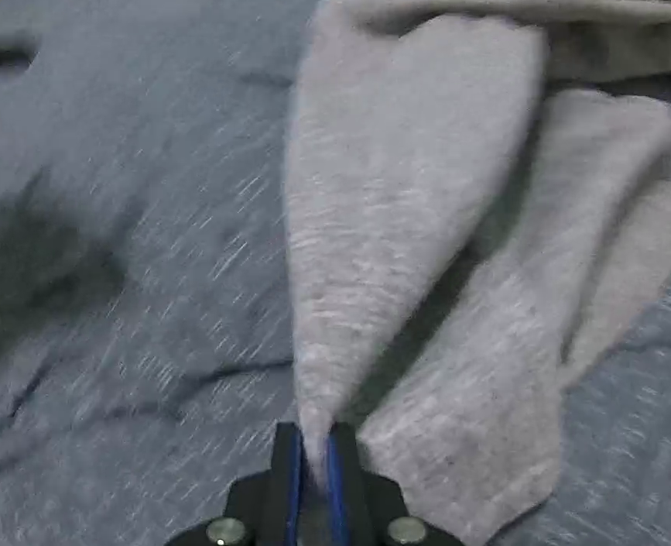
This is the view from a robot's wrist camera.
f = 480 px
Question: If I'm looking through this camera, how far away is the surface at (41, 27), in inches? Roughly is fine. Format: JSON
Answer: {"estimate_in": 21}

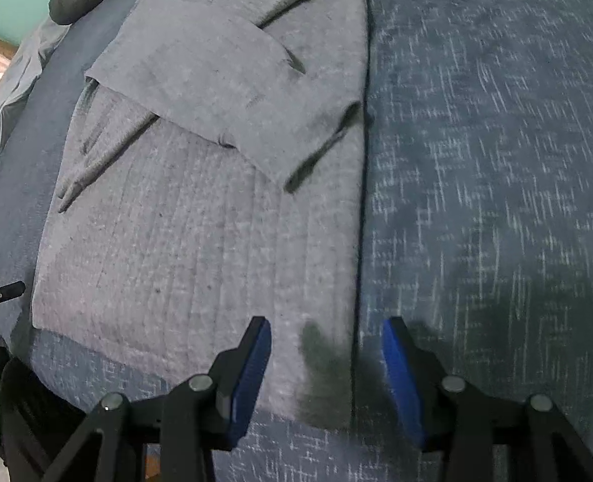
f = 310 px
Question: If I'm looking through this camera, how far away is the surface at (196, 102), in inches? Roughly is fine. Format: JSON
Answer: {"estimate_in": 9}

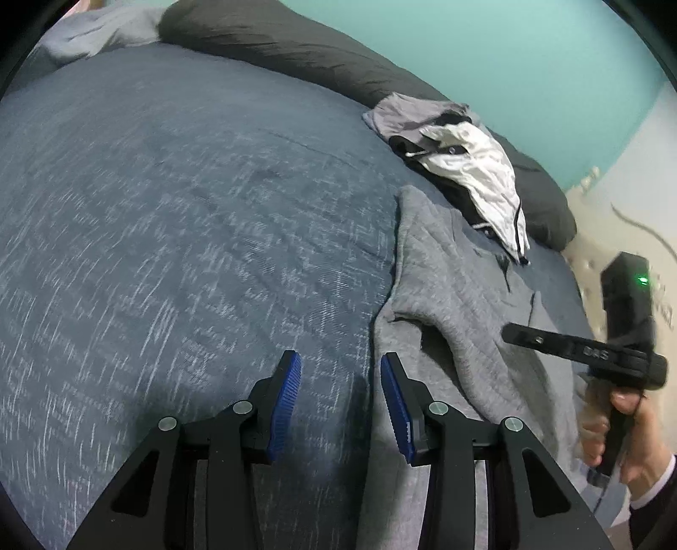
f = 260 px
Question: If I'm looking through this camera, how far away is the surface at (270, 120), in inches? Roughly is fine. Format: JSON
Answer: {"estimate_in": 12}

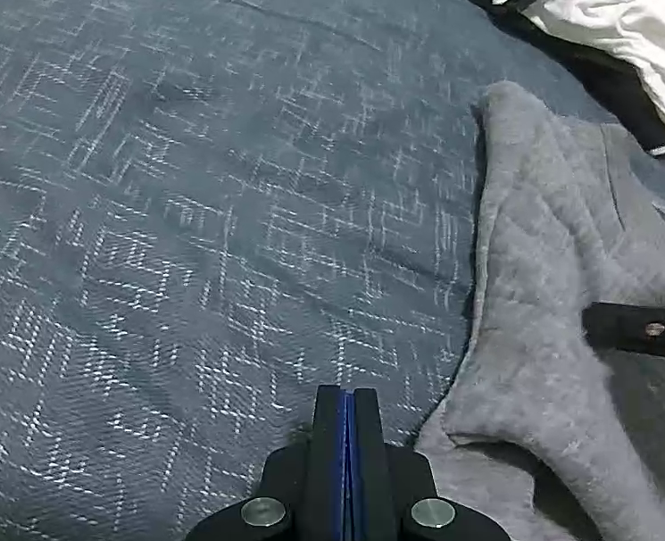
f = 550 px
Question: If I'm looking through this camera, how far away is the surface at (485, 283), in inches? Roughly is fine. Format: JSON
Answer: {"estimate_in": 8}

